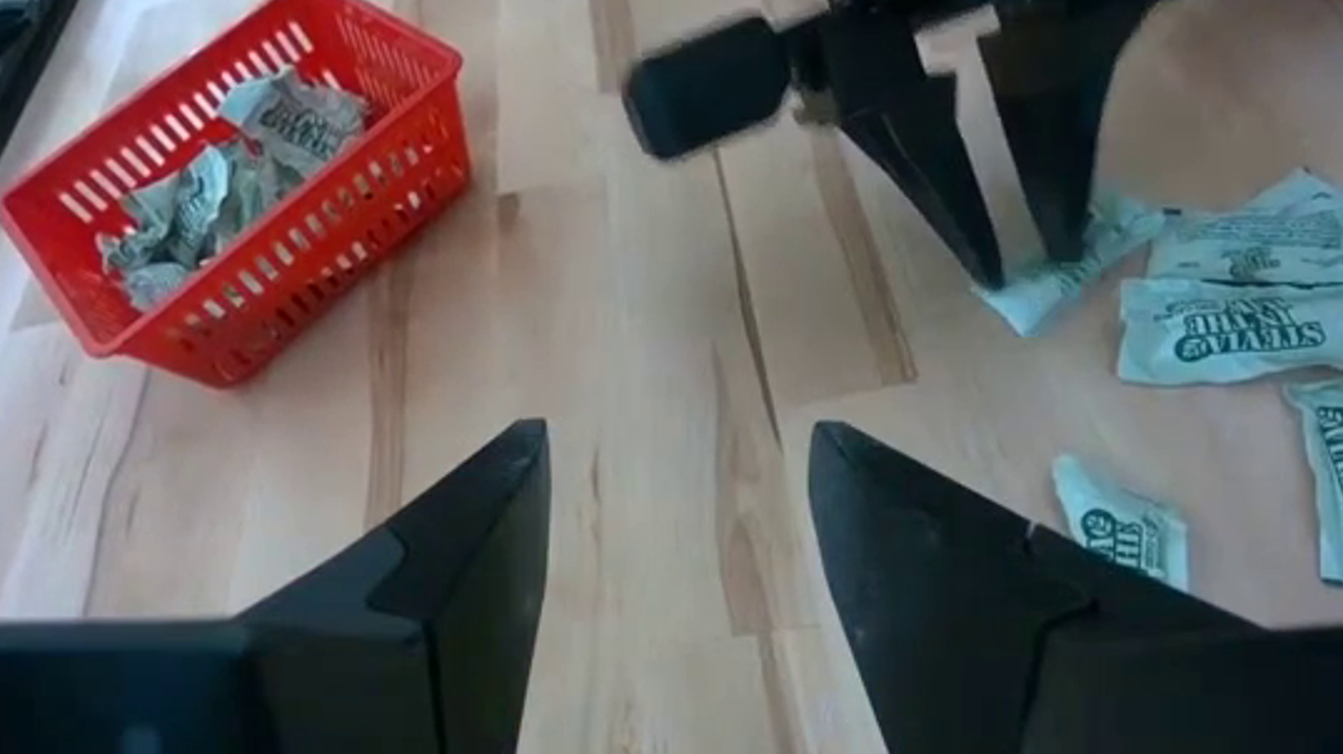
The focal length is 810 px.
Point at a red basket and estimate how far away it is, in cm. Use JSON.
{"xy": [270, 283], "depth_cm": 27.3}
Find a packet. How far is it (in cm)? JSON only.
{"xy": [1209, 333], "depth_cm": 21.7}
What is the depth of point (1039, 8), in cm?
21.4
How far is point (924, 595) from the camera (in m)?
0.07
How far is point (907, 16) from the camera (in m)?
0.21
